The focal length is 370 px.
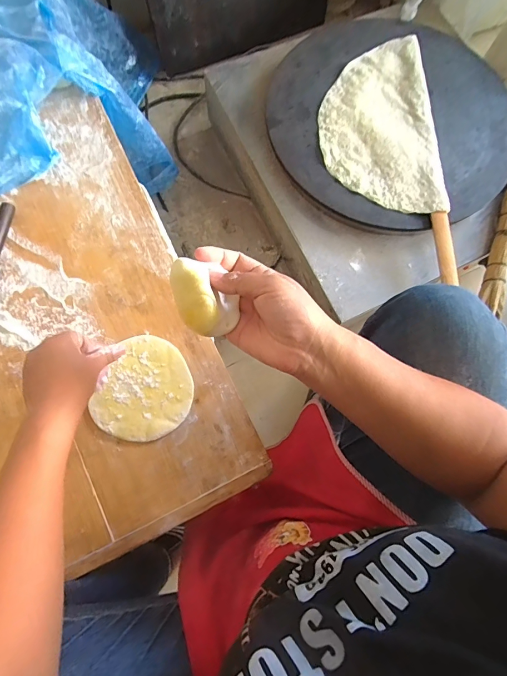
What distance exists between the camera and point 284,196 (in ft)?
2.464

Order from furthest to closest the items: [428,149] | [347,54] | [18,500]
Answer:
[347,54] > [428,149] > [18,500]

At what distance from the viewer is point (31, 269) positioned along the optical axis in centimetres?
54.9

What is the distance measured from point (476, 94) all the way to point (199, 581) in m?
1.036

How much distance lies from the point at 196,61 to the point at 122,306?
859 mm

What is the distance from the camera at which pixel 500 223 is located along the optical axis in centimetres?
73.3

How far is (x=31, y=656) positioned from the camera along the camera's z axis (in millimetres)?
241

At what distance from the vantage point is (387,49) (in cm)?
80.7

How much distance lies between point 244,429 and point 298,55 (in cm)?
79.8

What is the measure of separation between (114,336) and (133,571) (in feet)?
1.153

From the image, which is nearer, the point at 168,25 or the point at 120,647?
the point at 120,647

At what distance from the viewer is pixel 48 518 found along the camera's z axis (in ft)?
0.989

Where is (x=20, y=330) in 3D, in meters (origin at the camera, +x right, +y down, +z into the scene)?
(-0.335, -0.011, 0.526)

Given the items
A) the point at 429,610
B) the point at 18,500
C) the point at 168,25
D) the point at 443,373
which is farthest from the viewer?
the point at 168,25

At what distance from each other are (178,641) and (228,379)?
299 mm

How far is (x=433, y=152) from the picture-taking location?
2.381 feet

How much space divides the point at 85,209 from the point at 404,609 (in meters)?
0.623

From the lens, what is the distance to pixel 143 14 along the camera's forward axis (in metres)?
0.886

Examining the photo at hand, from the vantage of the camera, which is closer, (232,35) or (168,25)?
(168,25)

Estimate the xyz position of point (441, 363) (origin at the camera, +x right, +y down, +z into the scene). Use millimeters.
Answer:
(185, 25, 360)

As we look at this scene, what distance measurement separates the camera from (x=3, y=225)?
1.800 ft

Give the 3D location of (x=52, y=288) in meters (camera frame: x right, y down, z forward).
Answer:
(-0.298, -0.074, 0.542)

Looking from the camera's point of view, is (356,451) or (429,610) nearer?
(429,610)
